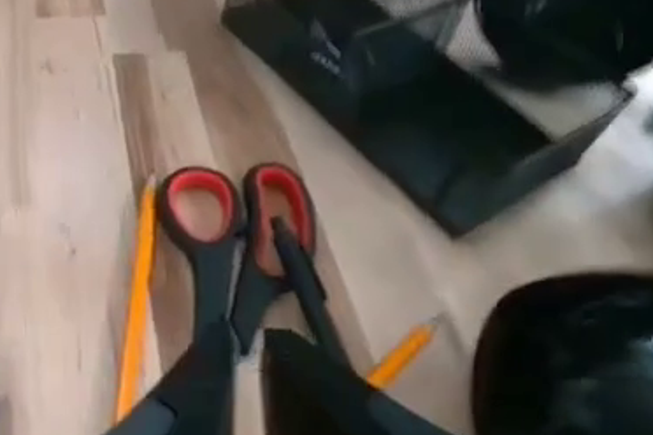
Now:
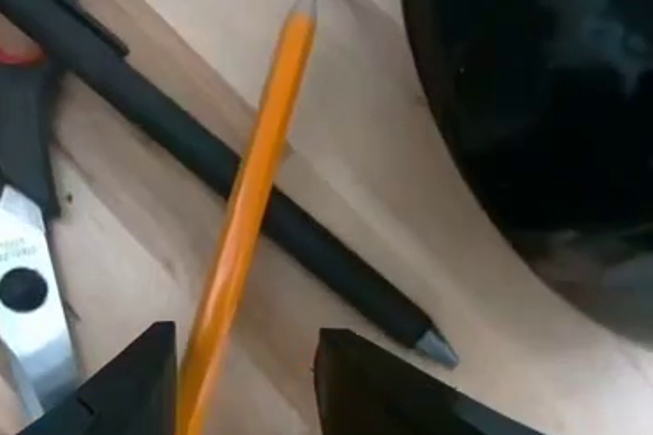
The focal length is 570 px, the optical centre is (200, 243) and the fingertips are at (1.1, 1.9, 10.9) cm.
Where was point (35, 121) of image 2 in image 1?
[262, 303]
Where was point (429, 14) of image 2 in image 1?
[489, 367]
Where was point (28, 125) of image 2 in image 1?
[257, 303]
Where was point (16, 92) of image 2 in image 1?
[259, 285]
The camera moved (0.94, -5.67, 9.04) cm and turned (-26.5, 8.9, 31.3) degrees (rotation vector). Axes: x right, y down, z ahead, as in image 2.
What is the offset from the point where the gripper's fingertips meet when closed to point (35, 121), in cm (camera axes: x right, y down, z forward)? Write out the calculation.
Same point in image 1: (262, 303)
Lens distortion: small
Corrected for the turn = (262, 303) rotated by (26.5, -8.9, -31.3) degrees = (126, 24)
Disparity in y = 24 − 121 = -97 px
Pixels from centre = 24 − 243 = -219 px
Depth = (focal length × move down − pixels from centre × move ahead) / disparity = (570 × (-5.67) − (-219) × 9.04) / (-97) = (-3231.9 − (-1979.76)) / (-97) = -1252.14 / (-97) = 12.9 cm
Right of the camera = (x − centre x) × depth / focal length = (35 − 200) × 12.9 / 570 = -3.7 cm
Down from the camera = (y − centre y) × depth / focal length = (121 − 243) × 12.9 / 570 = -2.8 cm
Offset = (right, down, depth) − fingertips = (-3.7, -2.8, 12.9) − (1.1, 1.9, 10.9) = (-4.8, -4.7, 2.0) cm
Between the fingers? no
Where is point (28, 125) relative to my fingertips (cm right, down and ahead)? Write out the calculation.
Same point in image 1: (257, 303)
Lens distortion: small
Corrected for the turn = (257, 303) rotated by (26.5, -8.9, -31.3) degrees = (121, 27)
Disparity in y = 27 − 125 = -98 px
Pixels from centre = 27 − 243 = -216 px
Depth = (focal length × move down − pixels from centre × move ahead) / disparity = (570 × (-5.67) − (-216) × 9.04) / (-98) = (-3231.9 − (-1952.64)) / (-98) = -1279.26 / (-98) = 13.1 cm
Right of the camera = (x − centre x) × depth / focal length = (28 − 200) × 13.1 / 570 = -4.0 cm
Down from the camera = (y − centre y) × depth / focal length = (125 − 243) × 13.1 / 570 = -2.7 cm
Offset = (right, down, depth) − fingertips = (-4.0, -2.7, 13.1) − (1.1, 1.9, 10.9) = (-5.1, -4.6, 2.2) cm
Between the fingers? no
